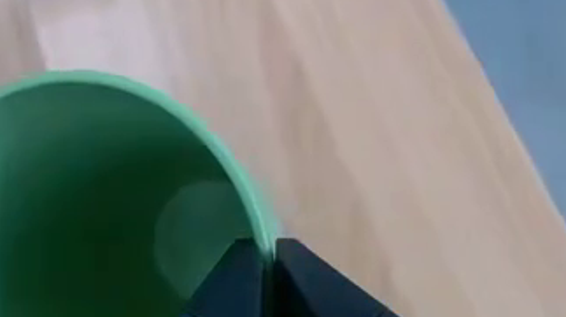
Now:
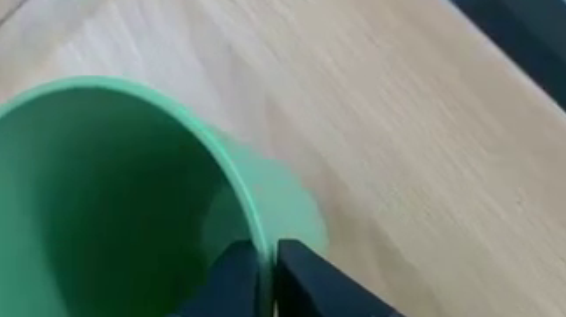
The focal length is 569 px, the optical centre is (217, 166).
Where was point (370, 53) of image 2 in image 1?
[420, 114]
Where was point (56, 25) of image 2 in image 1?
out of view
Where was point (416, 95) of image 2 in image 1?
[449, 164]
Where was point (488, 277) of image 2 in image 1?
out of view
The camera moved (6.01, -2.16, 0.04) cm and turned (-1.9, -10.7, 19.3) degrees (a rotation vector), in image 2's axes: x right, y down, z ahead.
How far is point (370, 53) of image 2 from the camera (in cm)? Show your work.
Same point in image 1: (420, 114)
Lens distortion: small
Corrected for the turn = (420, 114) rotated by (1.9, 10.7, -19.3) degrees = (514, 1)
Parallax in x = 514 - 370 = 144 px
Pixels from centre = 514 - 217 = 297 px
Depth = (focal length * move right - pixels from centre * move ahead) / parallax = (569 * 6.01 - 297 * 0.04) / 144 = (3419.69 - 11.88) / 144 = 3407.81 / 144 = 23.7 cm
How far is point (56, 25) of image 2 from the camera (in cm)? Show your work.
Same point in image 1: out of view, so can't triangulate
Depth by eye: about 29.7 cm
